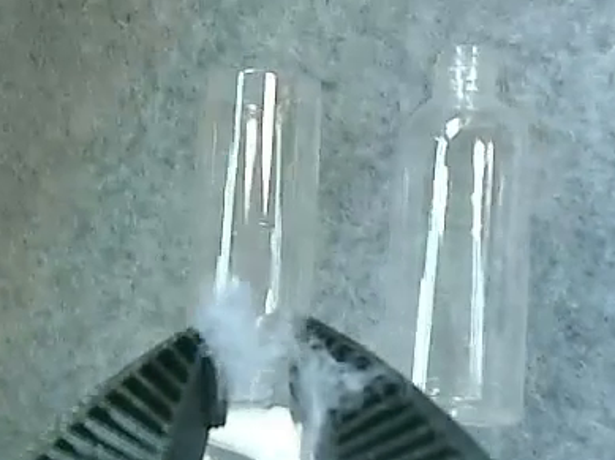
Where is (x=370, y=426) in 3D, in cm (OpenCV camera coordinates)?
(0.9, 2.8, 10.2)

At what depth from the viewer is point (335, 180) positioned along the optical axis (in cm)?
25.5

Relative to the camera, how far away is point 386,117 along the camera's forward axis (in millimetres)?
251

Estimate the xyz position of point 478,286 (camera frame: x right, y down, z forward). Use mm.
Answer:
(55, 19, 239)

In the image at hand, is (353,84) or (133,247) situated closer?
(353,84)

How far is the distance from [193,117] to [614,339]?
16.4cm

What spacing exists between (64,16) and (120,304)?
12.4 centimetres

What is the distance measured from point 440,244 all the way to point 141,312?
118 mm

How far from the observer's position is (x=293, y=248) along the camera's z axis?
259mm

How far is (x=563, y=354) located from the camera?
0.230 m

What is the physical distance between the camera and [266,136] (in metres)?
0.264

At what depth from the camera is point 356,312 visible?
25.1cm

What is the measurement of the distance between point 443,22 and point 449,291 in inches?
3.56

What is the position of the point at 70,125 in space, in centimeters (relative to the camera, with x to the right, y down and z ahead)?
(-9.9, -4.4, 29.2)

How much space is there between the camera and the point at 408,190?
0.247m

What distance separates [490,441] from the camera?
0.772 feet

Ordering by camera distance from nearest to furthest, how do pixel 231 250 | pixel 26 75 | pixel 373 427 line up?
1. pixel 373 427
2. pixel 231 250
3. pixel 26 75

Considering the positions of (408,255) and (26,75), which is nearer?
(408,255)

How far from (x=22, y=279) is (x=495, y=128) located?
198 millimetres

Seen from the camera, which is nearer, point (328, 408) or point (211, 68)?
point (328, 408)

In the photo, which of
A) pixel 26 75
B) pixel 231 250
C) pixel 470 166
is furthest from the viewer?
pixel 26 75

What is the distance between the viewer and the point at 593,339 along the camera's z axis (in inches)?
8.96
